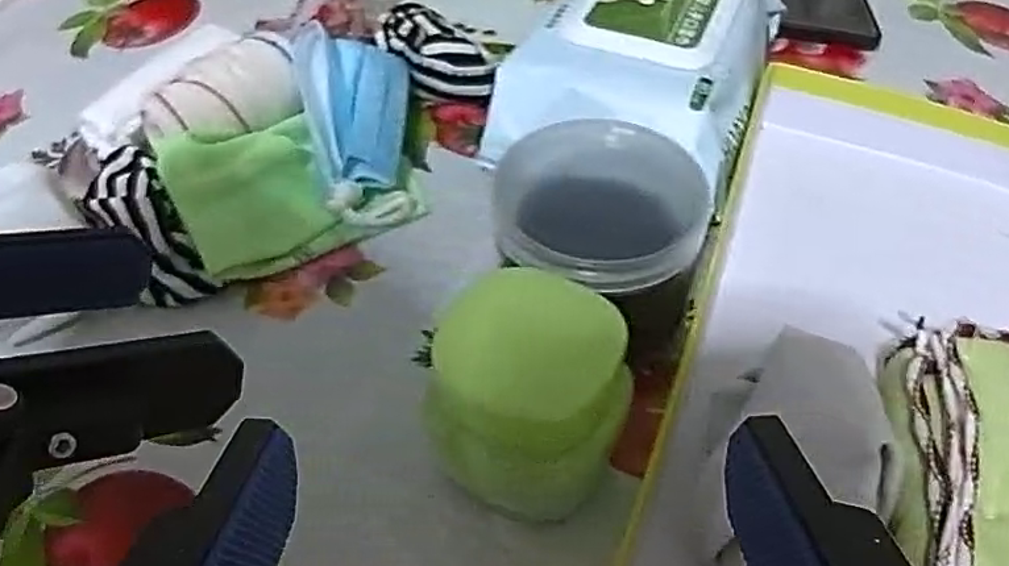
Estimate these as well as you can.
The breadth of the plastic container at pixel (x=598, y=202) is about 2.9 inches.
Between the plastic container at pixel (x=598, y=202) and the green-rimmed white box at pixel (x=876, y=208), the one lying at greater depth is the green-rimmed white box.
